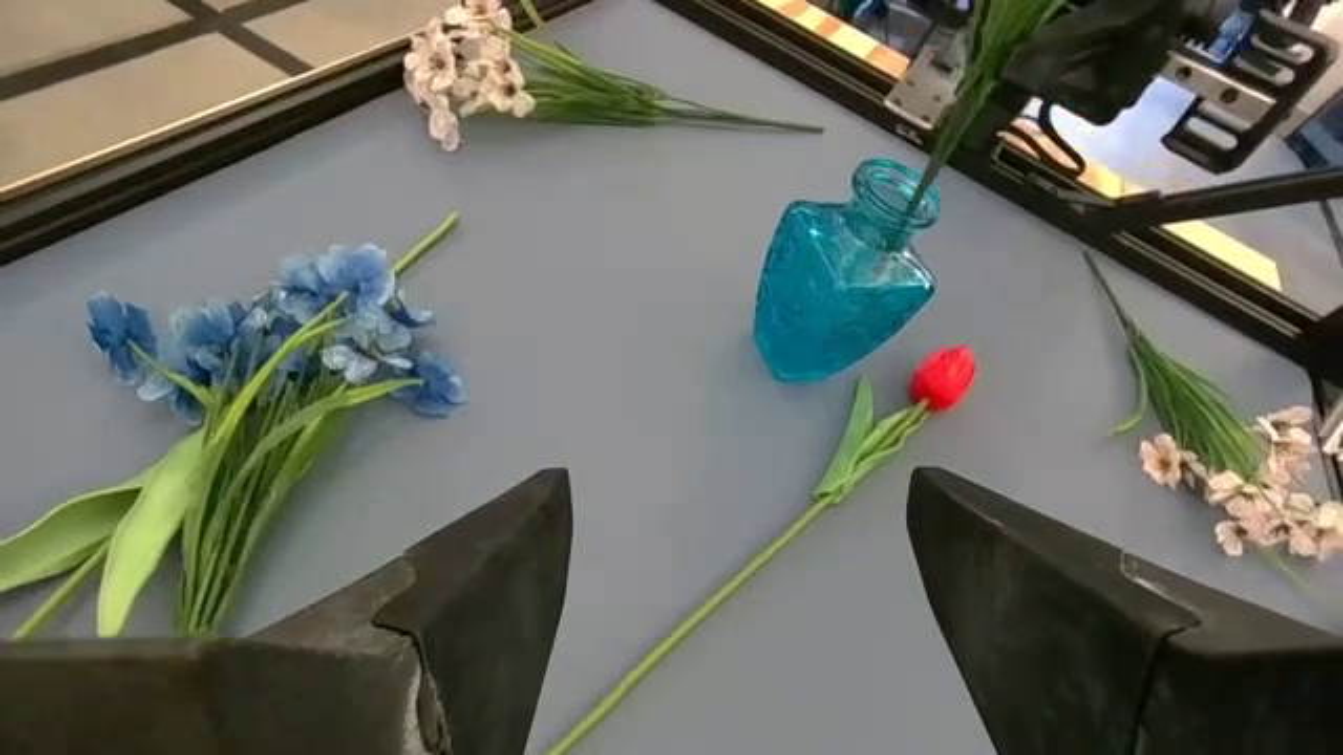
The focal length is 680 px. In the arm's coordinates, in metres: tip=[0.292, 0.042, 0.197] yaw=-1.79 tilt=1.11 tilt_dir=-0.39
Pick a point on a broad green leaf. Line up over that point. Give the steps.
Broad green leaf: at (175, 489)
Going straight down, the gripper lands: below the image
Error right in the image ≈ -0.150 m
Error up in the image ≈ 0.082 m
Image right, in the arm's axes = (cos(yaw), sin(yaw)) = (cos(-1.79), sin(-1.79)) = (-0.217, -0.976)
Image up, in the arm's axes = (-sin(yaw), cos(yaw)) = (0.976, -0.217)
Move = error right × image right + error up × image up = -0.150 × (-0.217, -0.976) + 0.082 × (0.976, -0.217) = (0.113, 0.129) m
Goal = tip + move = (0.292, 0.042) + (0.113, 0.129) = (0.405, 0.171) m
Length of the move = √(0.113² + 0.129²) = 0.171 m
Lined up before the move (within 0.02 m)? 0.171 ≥ 0.02, so no
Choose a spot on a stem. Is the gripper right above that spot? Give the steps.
Stem: at (72, 584)
Going straight down, the gripper lands: below the image
Error right in the image ≈ -0.172 m
Error up in the image ≈ 0.049 m
Image right, in the arm's axes = (cos(yaw), sin(yaw)) = (cos(-1.79), sin(-1.79)) = (-0.217, -0.976)
Image up, in the arm's axes = (-sin(yaw), cos(yaw)) = (0.976, -0.217)
Move = error right × image right + error up × image up = -0.172 × (-0.217, -0.976) + 0.049 × (0.976, -0.217) = (0.085, 0.157) m
Goal = tip + move = (0.292, 0.042) + (0.085, 0.157) = (0.377, 0.199) m
Length of the move = √(0.085² + 0.157²) = 0.179 m
Lined up (within 0.02 m)? 0.179 ≥ 0.02, so no
